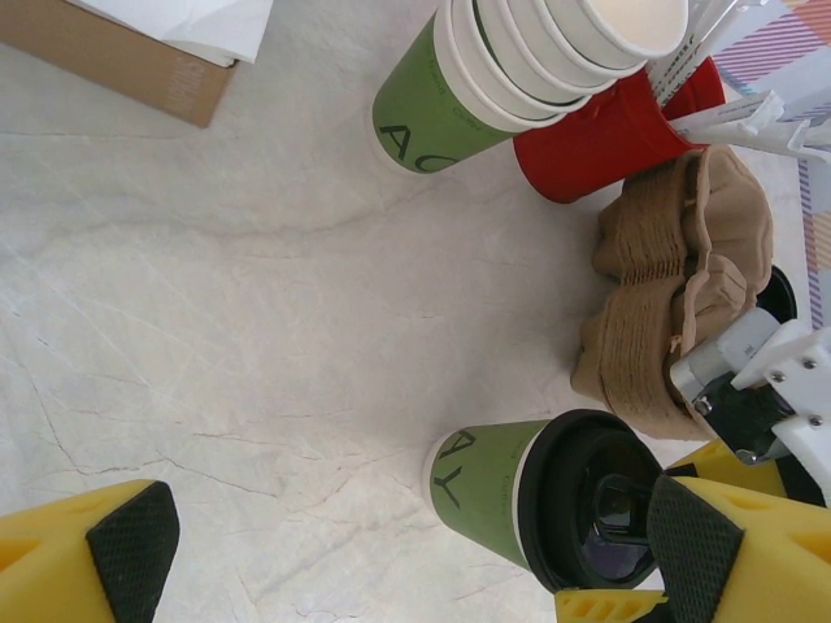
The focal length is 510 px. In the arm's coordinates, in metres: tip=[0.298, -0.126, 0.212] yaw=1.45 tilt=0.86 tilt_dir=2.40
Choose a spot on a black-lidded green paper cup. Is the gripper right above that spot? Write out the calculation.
Black-lidded green paper cup: pixel (549, 493)
Going straight down, the gripper lands at: (194, 455)
Gap right in the picture ~ 0.125 m
Gap up in the picture ~ -0.017 m
Picture right, in the arm's axes = (cos(yaw), sin(yaw)) = (cos(1.45), sin(1.45)) = (0.121, 0.993)
Picture up, in the arm's axes = (-sin(yaw), cos(yaw)) = (-0.993, 0.121)
Move = gap right * picture right + gap up * picture up = 0.125 * (0.121, 0.993) + (-0.017) * (-0.993, 0.121) = (0.032, 0.122) m
Target = tip + move = (0.298, -0.126) + (0.032, 0.122) = (0.330, -0.004) m
Distance to move = sqrt(0.032**2 + 0.122**2) = 0.126 m
Lined up (within 0.02 m)? 0.126 >= 0.02, so no
